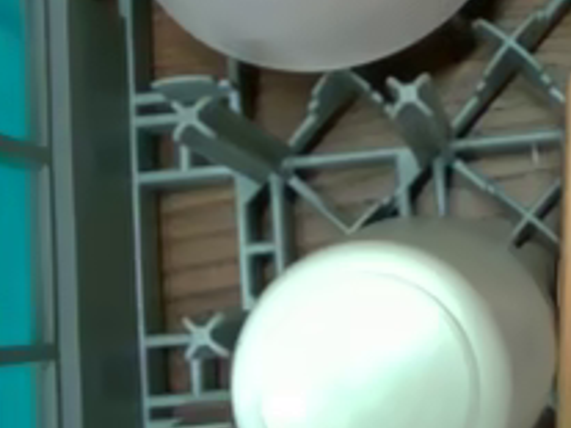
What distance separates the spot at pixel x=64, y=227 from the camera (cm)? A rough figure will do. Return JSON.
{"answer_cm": 26}
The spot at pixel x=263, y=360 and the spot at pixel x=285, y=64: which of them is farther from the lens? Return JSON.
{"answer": "spot at pixel x=285, y=64"}
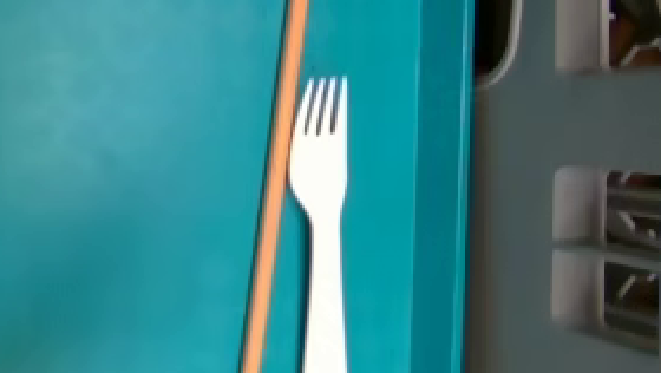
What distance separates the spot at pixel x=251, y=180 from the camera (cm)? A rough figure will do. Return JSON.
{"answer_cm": 31}
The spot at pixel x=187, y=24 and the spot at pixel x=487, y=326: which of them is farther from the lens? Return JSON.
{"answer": "spot at pixel x=487, y=326"}
